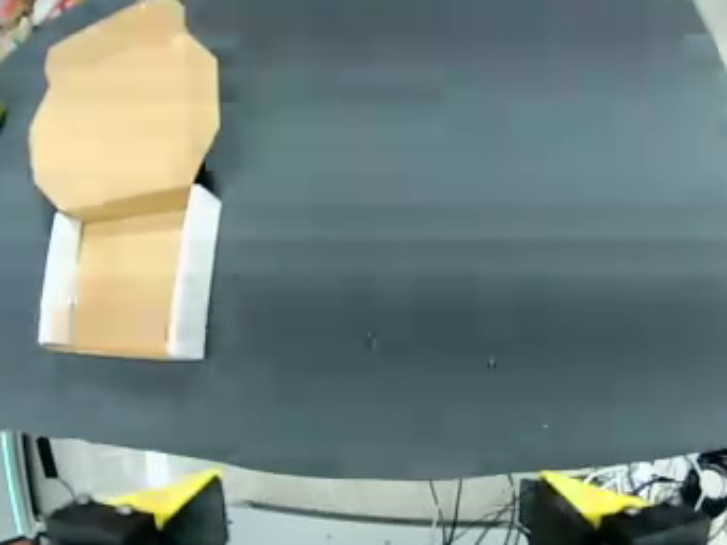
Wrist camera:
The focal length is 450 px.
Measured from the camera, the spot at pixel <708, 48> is 30.5 cm away.
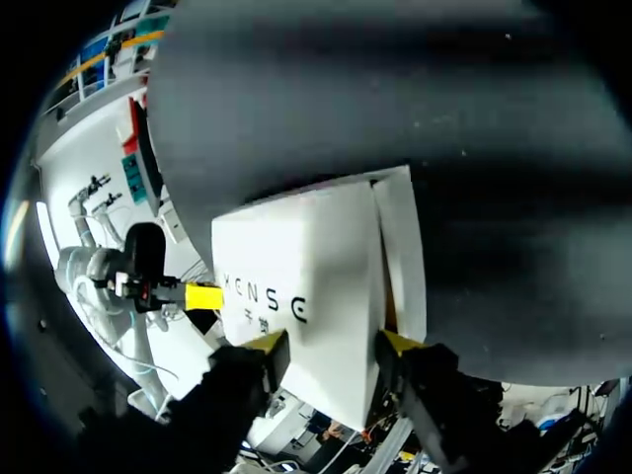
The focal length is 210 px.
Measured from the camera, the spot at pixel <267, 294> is 14.1 cm away.
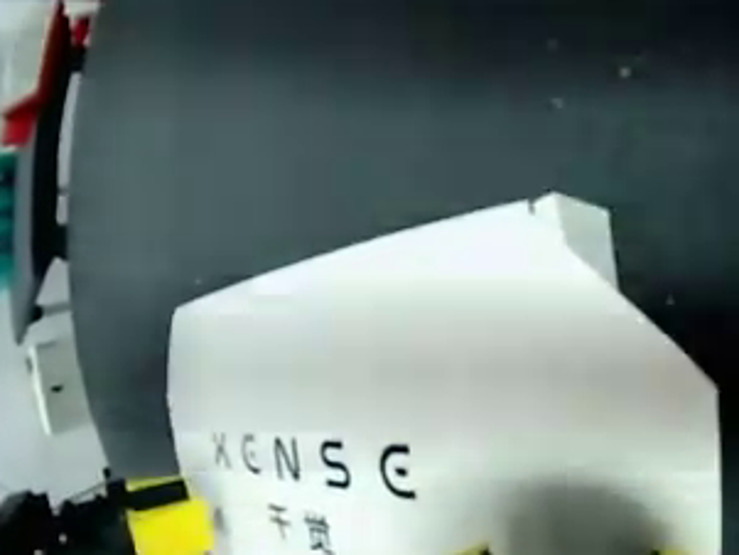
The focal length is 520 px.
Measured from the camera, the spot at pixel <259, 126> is 26.3 cm away.
